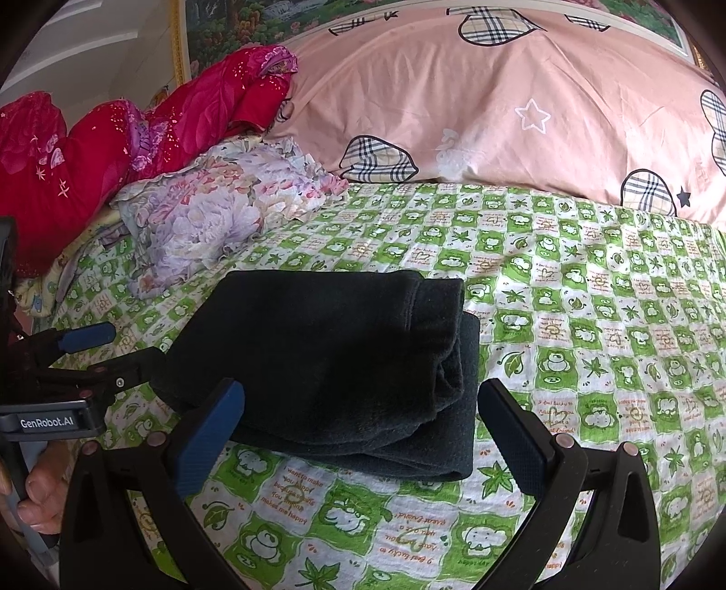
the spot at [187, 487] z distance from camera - 55 mm
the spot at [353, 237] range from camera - 405 mm
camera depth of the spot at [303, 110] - 508 mm
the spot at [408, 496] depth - 138 mm
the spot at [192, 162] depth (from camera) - 454 mm
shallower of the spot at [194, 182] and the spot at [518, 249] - The spot at [518, 249]
